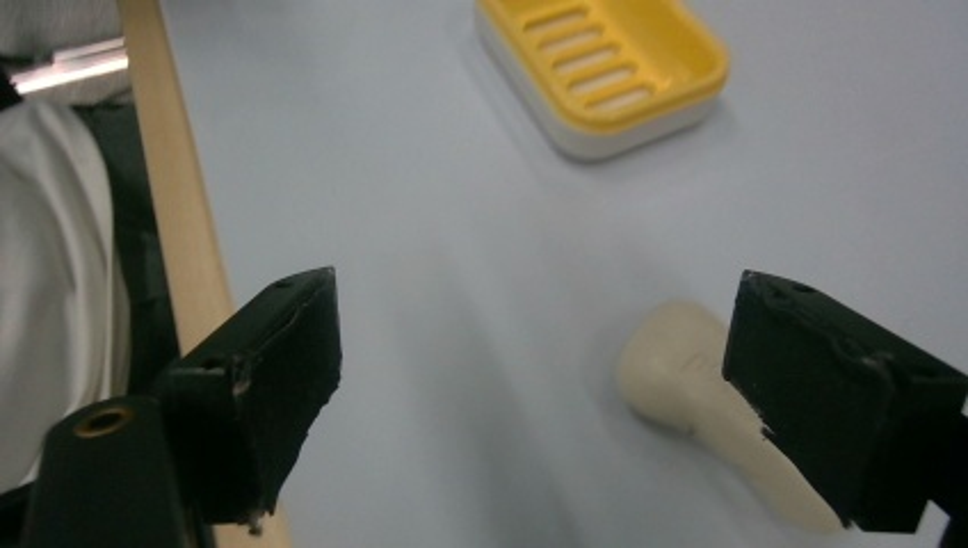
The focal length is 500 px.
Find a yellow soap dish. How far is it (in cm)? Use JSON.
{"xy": [612, 62], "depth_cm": 27.4}
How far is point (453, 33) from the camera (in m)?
0.30
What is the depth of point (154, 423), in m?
0.06
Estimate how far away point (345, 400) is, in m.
0.20
